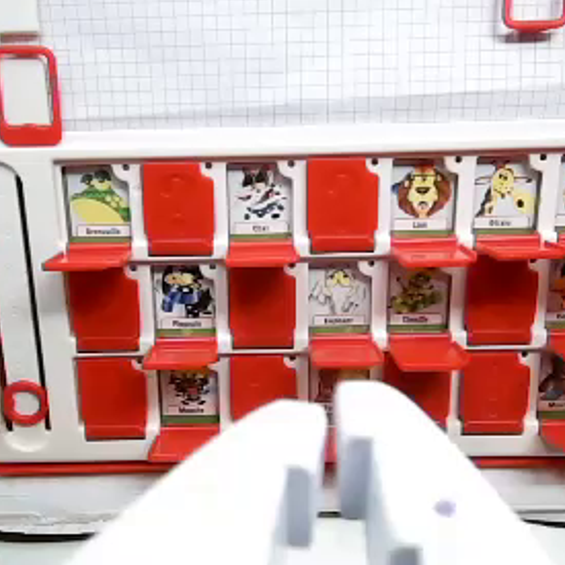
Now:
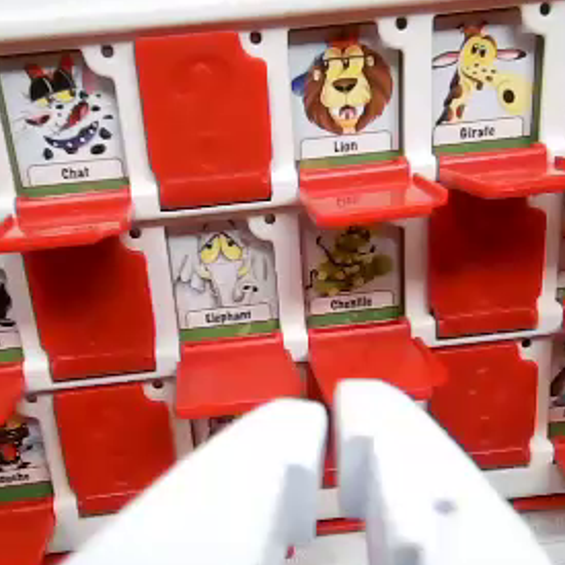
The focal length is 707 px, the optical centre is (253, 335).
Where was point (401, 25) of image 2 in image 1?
[458, 160]
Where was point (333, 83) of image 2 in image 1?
[416, 188]
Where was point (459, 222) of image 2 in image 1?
[485, 275]
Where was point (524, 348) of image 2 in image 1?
[522, 356]
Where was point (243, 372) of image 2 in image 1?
[345, 354]
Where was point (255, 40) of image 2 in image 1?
[374, 163]
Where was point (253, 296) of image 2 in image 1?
[355, 309]
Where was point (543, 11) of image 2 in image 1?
[541, 158]
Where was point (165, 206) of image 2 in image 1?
[312, 251]
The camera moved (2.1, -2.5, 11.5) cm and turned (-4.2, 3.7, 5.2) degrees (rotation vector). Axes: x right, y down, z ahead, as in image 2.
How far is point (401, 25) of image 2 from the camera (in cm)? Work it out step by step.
In image 1: (458, 160)
Lens distortion: small
Without the rotation = (458, 160) rotated by (4.2, -3.7, -5.2) degrees = (394, 91)
Parallax in y = 91 - 25 = 66 px
Pixels from centre = 91 - 335 = -244 px
Depth = (focal length · move down - pixels from centre · move ahead) / parallax = (707 · (-2.5) - (-244) · 11.5) / 66 = (-1767.5 - (-2806)) / 66 = 1038.5 / 66 = 15.7 cm
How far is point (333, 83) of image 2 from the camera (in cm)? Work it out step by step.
In image 1: (416, 188)
Lens distortion: small
Without the rotation = (416, 188) rotated by (4.2, -3.7, -5.2) degrees = (355, 123)
Parallax in y = 123 - 83 = 40 px
Pixels from centre = 123 - 335 = -212 px
Depth = (focal length · move down - pixels from centre · move ahead) / parallax = (707 · (-2.5) - (-212) · 11.5) / 40 = (-1767.5 - (-2438)) / 40 = 670.5 / 40 = 16.8 cm
